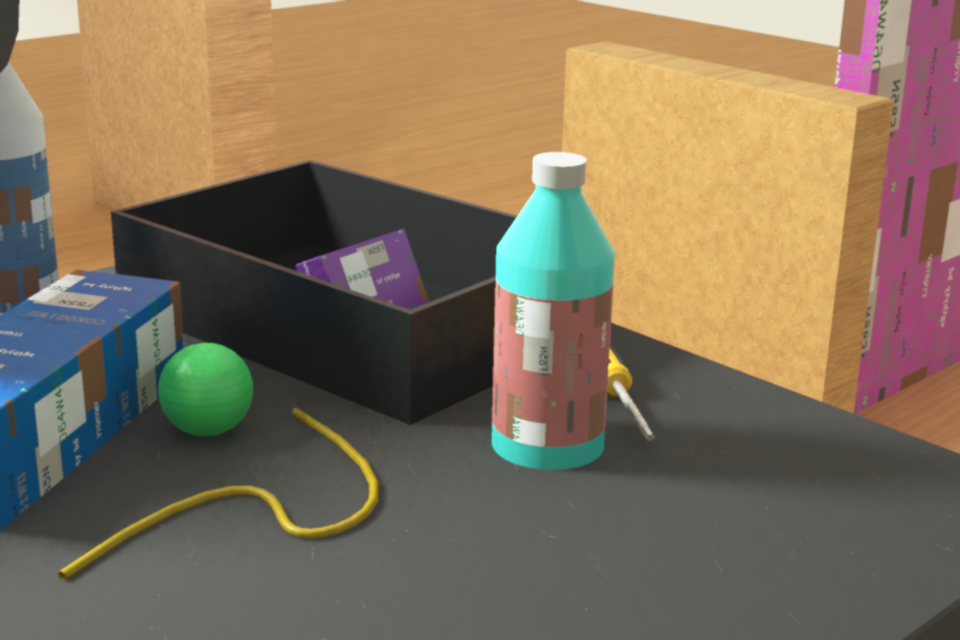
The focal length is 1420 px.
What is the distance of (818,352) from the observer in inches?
82.88

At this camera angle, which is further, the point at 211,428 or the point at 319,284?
the point at 319,284

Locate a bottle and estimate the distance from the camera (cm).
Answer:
(552, 324), 80.2 cm

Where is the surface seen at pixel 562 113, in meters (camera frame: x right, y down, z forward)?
(0.268, -0.670, 4.597)

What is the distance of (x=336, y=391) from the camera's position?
36.48 inches

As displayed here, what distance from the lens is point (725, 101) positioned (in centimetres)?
211.8

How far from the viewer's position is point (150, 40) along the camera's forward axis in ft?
10.530

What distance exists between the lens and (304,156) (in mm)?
4048

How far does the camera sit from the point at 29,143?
3.221ft

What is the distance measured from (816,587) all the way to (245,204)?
1.937ft

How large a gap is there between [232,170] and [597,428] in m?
2.456

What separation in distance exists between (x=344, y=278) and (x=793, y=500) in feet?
1.114

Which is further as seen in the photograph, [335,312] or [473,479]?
[335,312]

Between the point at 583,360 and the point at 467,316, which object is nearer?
the point at 583,360

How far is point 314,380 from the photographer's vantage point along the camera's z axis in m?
0.938

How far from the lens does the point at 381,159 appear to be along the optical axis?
4034 millimetres

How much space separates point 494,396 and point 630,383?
11.9cm

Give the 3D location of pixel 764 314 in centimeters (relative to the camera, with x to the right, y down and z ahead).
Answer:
(43.4, -0.8, 216.1)
